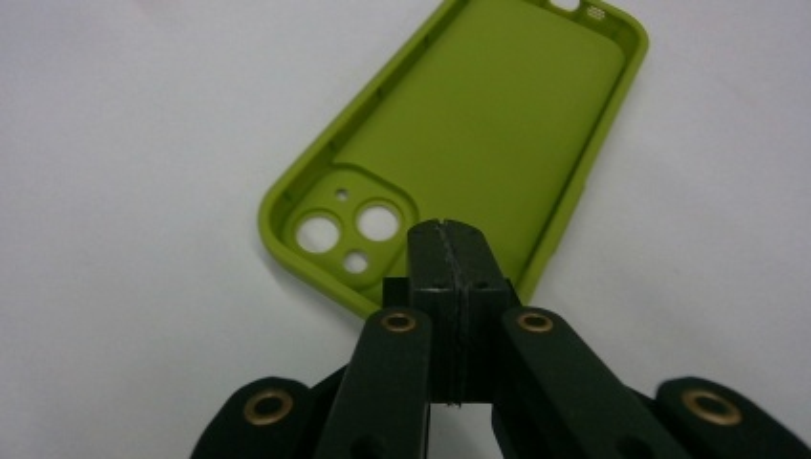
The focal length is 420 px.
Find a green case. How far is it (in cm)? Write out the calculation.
Location: (463, 140)
Endpoints: (358, 93), (573, 206)
Size in pixels = sqrt((573 - 358)**2 + (206 - 93)**2) = 243 px
True size ~ 7.9 cm
Distance from the camera = focal length * true size / size in pixels = 420 * 7.9 / 243 = 13.7 cm
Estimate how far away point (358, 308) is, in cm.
11.1
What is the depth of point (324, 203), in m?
0.13
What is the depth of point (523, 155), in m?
0.14
